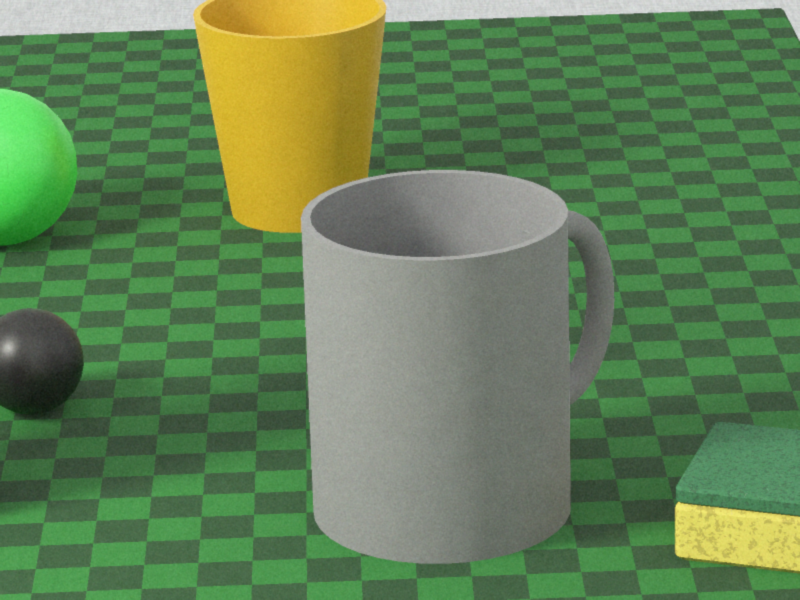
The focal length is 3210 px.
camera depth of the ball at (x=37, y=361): 118.1 cm
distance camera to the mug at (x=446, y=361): 104.9 cm
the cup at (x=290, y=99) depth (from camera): 135.1 cm
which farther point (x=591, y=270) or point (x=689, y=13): point (x=689, y=13)
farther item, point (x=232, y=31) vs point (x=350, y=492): point (x=232, y=31)
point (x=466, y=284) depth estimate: 104.0 cm
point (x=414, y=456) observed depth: 106.2 cm
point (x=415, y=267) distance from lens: 103.7 cm
